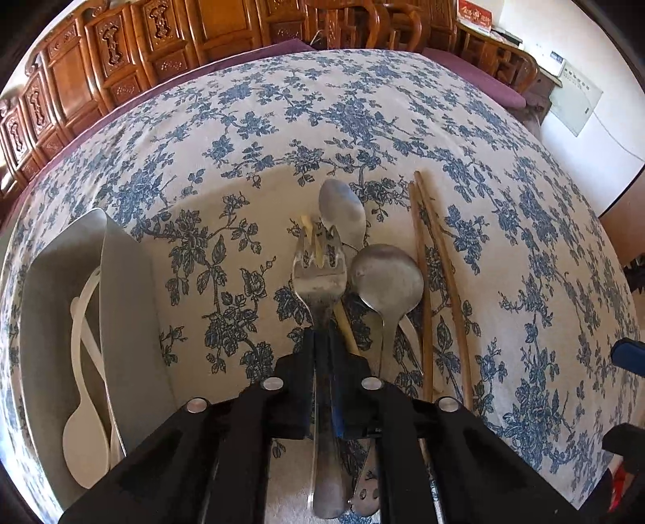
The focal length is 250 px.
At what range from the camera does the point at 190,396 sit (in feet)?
0.379

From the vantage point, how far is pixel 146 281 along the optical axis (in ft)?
0.444

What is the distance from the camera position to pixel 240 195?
0.562 ft

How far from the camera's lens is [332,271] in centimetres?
12.8

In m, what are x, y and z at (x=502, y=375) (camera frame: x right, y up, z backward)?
(0.116, -0.065, -0.118)

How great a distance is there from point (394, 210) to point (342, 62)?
1.116 ft

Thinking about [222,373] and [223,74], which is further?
[223,74]

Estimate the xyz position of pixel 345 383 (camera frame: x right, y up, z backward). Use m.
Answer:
(0.008, -0.038, -0.080)

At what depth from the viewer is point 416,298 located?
13.5 centimetres

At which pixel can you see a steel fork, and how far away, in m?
(319,270), 0.129 m

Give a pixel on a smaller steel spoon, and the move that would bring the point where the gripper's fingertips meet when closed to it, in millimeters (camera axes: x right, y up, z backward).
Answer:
(343, 211), offset (14, 75, -25)

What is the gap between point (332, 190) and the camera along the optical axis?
0.156 m

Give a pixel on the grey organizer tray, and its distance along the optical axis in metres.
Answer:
[124,290], 0.104 metres

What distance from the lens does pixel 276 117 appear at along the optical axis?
21.8 cm

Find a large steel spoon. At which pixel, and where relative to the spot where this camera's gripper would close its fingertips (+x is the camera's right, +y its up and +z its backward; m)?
(388,277), offset (0.038, 0.033, -0.008)

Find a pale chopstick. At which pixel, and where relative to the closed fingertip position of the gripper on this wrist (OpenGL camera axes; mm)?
[346, 325], offset (13, 7, -1)

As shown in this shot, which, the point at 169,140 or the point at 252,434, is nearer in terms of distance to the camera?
the point at 252,434

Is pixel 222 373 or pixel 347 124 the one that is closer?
pixel 222 373

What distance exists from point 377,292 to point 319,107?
214mm

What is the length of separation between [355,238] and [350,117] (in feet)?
0.502

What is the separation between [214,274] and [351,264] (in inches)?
3.36

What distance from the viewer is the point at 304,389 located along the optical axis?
7.9 centimetres
